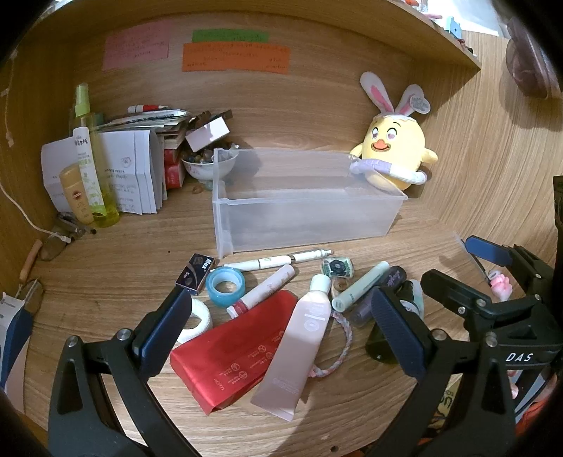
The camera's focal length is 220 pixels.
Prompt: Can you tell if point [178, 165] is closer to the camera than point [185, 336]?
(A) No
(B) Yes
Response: A

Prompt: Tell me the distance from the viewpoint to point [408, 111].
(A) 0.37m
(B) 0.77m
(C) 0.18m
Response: A

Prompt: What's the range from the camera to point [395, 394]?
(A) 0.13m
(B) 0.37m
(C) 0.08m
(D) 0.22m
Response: A

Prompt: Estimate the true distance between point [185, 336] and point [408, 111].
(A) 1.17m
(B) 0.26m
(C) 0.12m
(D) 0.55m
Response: D

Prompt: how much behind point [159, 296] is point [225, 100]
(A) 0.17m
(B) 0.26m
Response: A

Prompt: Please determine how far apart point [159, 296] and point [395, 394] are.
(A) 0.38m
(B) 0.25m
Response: B

